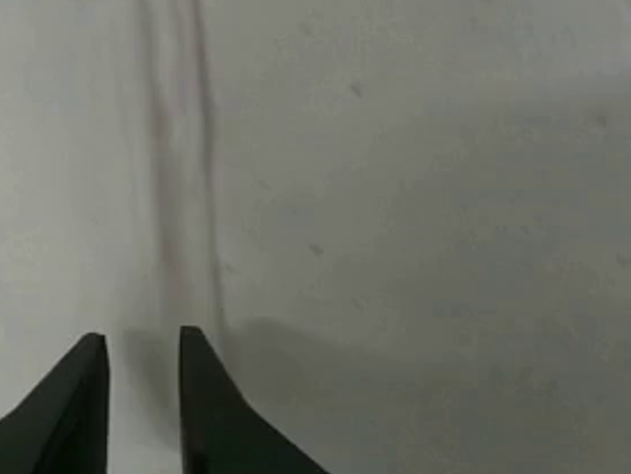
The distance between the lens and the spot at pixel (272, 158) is 15.1 centimetres.
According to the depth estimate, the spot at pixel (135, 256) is 16.9 centimetres from the camera.
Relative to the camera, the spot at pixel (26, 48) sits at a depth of 17.3 centimetres.
